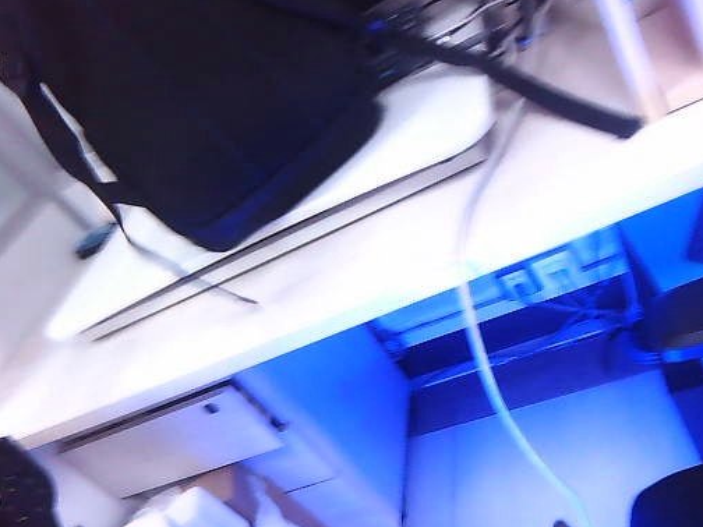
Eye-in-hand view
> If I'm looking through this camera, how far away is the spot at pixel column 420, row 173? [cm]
~72.1 cm.
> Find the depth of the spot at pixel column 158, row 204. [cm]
~75.1 cm.
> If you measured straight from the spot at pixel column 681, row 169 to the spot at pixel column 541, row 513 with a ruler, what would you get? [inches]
~34.0 in.
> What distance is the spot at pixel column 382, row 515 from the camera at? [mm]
~1221 mm.
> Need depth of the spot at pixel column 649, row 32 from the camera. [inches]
~27.0 in.
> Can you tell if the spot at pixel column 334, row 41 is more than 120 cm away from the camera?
No.
